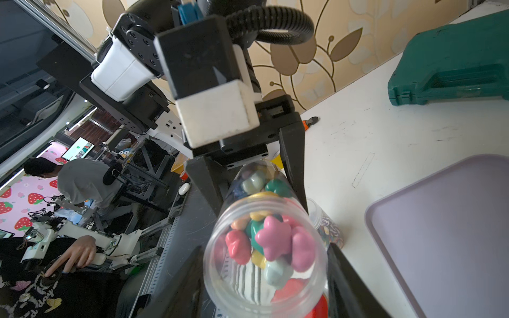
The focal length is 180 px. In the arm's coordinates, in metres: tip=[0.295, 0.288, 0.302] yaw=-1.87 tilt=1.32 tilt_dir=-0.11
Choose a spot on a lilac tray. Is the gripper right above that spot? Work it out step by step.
Lilac tray: at (439, 225)
Where the gripper would land: (269, 262)
Offset right in the image ≈ 0.126 m
Offset up in the image ≈ 0.092 m
Image right, in the arm's axes = (cos(yaw), sin(yaw)) = (cos(-1.87), sin(-1.87)) = (-0.295, -0.956)
Image up, in the arm's axes = (-sin(yaw), cos(yaw)) = (0.956, -0.295)
Move = offset right × image right + offset up × image up = 0.126 × (-0.295, -0.956) + 0.092 × (0.956, -0.295) = (0.051, -0.148) m
Target = tip + move = (0.295, 0.288) + (0.051, -0.148) = (0.346, 0.140) m
Length of the move = √(0.051² + (-0.148)²) = 0.157 m
Lined up (within 0.02 m)? 0.157 ≥ 0.02, so no
